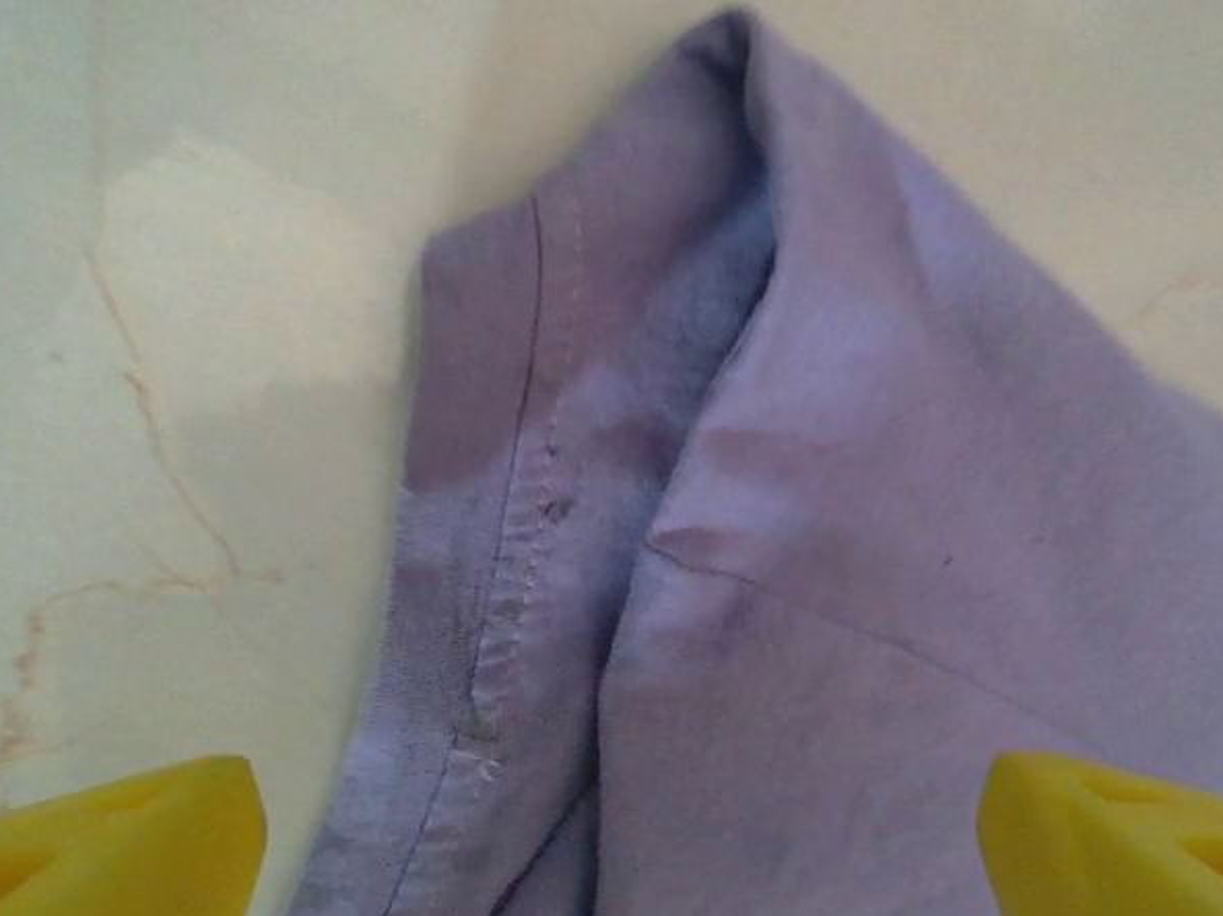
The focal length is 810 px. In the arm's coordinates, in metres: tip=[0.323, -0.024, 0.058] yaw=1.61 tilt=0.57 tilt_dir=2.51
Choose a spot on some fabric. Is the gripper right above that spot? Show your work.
Fabric: at (801, 514)
Going straight down, the gripper lands at: (532, 711)
Offset right in the picture ≈ 0.040 m
Offset up in the picture ≈ 0.030 m
Picture right, in the arm's axes = (cos(yaw), sin(yaw)) = (cos(1.61), sin(1.61)) = (-0.039, 0.999)
Picture up, in the arm's axes = (-sin(yaw), cos(yaw)) = (-0.999, -0.039)
Move = offset right × picture right + offset up × picture up = 0.040 × (-0.039, 0.999) + 0.030 × (-0.999, -0.039) = (-0.032, 0.039) m
Target = tip + move = (0.323, -0.024) + (-0.032, 0.039) = (0.291, 0.015) m
Distance to move = √((-0.032)² + 0.039²) = 0.050 m
Lined up (within 0.02 m)? 0.050 ≥ 0.02, so no
